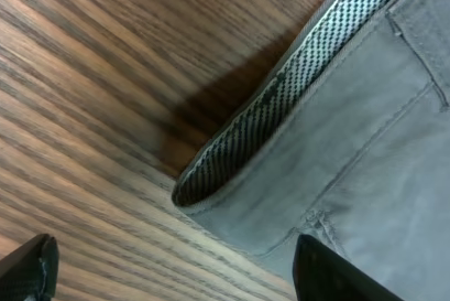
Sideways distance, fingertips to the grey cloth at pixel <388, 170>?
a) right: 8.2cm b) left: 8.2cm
a
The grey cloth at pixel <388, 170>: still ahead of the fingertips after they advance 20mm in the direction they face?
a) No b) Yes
b
